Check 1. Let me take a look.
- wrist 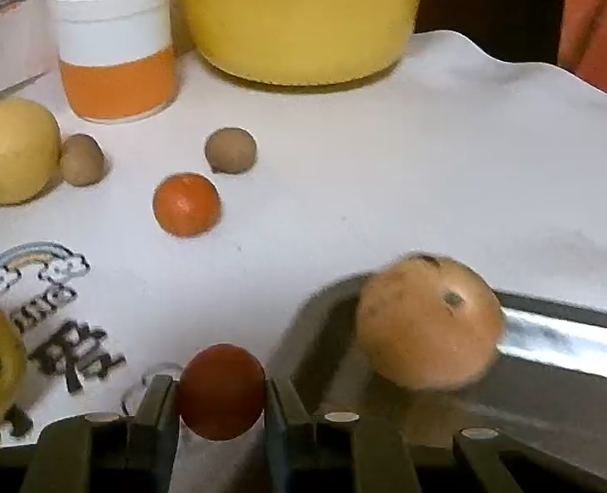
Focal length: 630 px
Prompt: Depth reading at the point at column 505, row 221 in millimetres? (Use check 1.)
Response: The camera is 323 millimeters from the point at column 505, row 221.

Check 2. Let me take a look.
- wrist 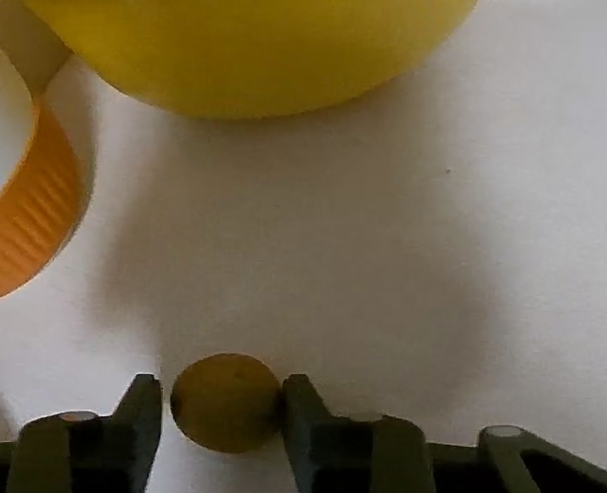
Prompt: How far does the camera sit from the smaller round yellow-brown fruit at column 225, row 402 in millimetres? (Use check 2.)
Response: Its depth is about 143 millimeters.

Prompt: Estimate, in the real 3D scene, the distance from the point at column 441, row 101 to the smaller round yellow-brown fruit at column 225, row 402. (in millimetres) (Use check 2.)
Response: Roughly 132 millimeters.

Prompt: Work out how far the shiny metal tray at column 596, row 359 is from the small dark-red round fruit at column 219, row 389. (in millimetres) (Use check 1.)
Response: 169 millimeters

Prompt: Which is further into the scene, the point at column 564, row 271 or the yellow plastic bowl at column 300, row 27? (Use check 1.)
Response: It's the yellow plastic bowl at column 300, row 27.

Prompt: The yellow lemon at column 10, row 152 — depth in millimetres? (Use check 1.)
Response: Looks like 300 millimeters.

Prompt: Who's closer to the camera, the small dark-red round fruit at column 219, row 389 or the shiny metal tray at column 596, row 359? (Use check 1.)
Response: The small dark-red round fruit, by the look of it.

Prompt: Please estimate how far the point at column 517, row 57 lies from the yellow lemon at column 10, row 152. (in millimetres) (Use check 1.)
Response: It's about 633 millimeters.

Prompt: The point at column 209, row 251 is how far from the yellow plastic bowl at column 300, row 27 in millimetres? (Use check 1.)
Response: Best guess: 176 millimeters.

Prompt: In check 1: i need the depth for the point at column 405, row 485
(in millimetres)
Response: The camera is 77 millimeters from the point at column 405, row 485.

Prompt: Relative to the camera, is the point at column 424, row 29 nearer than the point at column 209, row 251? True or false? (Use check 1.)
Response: False.

